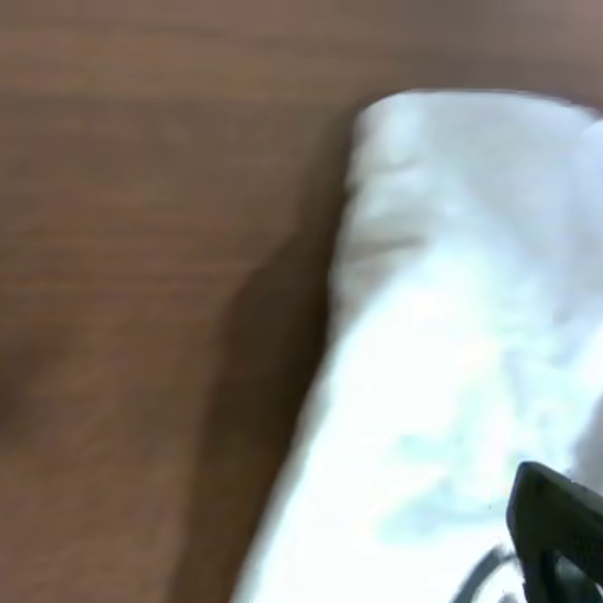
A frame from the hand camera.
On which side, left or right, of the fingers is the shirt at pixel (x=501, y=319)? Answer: Right, I think.
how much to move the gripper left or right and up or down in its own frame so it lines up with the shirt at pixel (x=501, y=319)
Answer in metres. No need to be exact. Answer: You'd move 0.11 m right and 0.03 m down.
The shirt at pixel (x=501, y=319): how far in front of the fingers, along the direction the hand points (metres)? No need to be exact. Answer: The shirt at pixel (x=501, y=319): 0.13 m.
